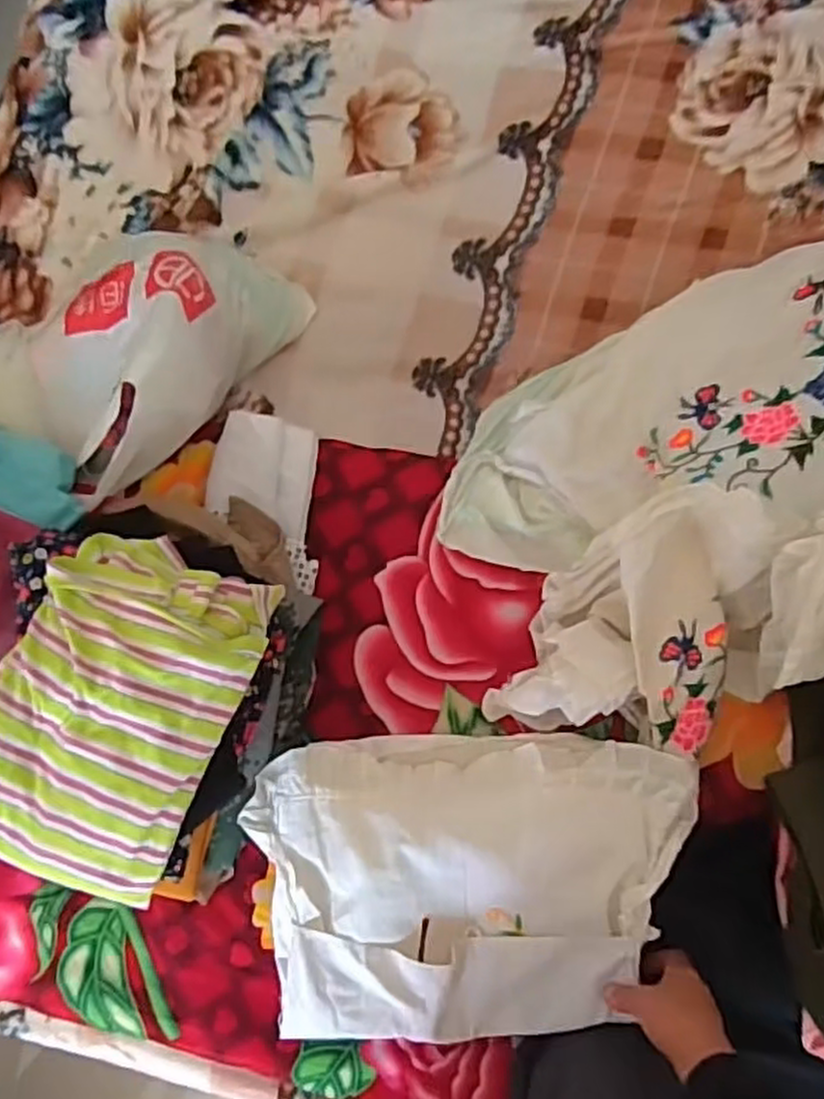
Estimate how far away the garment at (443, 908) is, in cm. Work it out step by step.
Edges: (241, 822), (696, 822)
Physical span ≈ 40.4 cm
Apparent span = 696 − 241 = 455 px
Focal length ≈ 760 px
Depth = focal length × physical span ÷ apparent span = 760 × 40.4 ÷ 455 = 67.5 cm
